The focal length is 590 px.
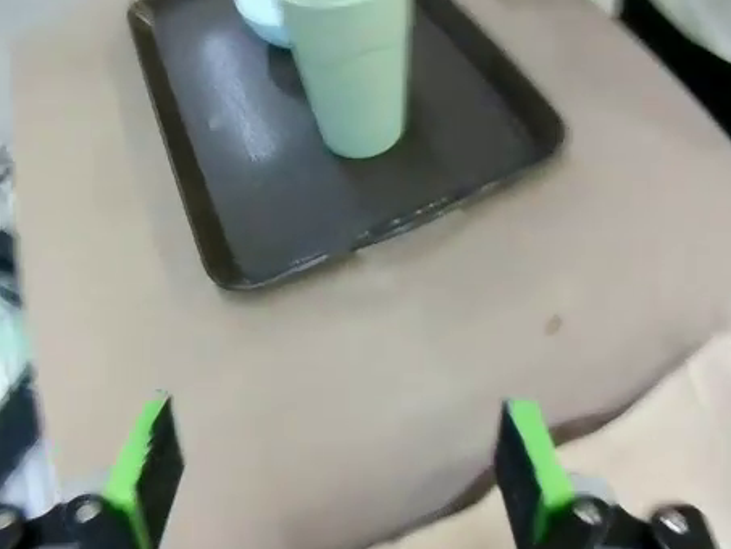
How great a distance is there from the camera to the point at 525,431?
11.8 centimetres

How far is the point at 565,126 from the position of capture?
16.09 inches

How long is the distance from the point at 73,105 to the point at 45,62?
10.2 centimetres

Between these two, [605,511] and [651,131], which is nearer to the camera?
[605,511]

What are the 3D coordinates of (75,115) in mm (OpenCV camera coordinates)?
(-280, -152, 502)

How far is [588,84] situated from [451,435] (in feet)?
1.015

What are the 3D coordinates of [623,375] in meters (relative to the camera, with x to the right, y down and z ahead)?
(0.168, 0.066, 0.352)

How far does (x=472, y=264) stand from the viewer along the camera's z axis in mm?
395

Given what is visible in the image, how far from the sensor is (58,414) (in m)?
0.373

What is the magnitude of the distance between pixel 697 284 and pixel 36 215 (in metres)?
0.534

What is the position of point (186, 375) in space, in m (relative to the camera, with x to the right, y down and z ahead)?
(-0.120, 0.069, 0.380)

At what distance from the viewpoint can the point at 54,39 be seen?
565 mm

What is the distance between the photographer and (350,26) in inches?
12.07

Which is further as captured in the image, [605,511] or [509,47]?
[509,47]

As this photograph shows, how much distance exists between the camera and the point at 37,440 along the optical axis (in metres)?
0.509

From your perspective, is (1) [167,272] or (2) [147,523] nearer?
(2) [147,523]

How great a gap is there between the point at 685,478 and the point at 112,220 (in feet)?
1.494

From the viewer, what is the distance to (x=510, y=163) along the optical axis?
419 millimetres

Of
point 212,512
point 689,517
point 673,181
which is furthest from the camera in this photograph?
point 673,181

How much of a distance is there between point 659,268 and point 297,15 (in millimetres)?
294

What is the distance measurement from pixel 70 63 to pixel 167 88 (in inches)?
6.02

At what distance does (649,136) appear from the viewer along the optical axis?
42.6 centimetres

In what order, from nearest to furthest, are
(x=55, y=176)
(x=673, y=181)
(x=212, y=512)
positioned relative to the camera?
(x=212, y=512) → (x=673, y=181) → (x=55, y=176)
